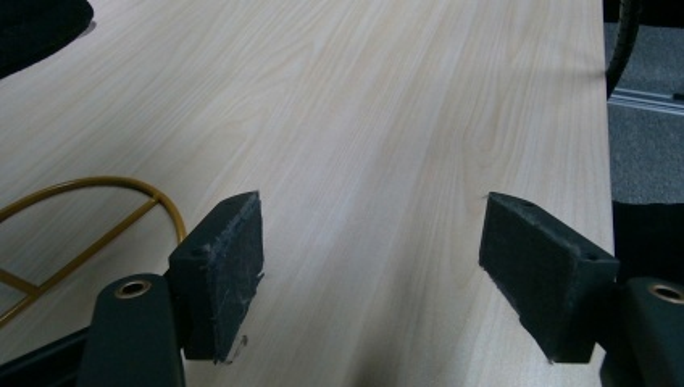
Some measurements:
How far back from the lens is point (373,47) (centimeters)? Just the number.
30.8

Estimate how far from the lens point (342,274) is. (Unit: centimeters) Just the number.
18.3

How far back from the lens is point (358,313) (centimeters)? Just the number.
17.0

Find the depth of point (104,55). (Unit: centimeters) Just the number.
34.2

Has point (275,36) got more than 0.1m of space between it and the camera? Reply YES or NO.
YES

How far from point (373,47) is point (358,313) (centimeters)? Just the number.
23.3

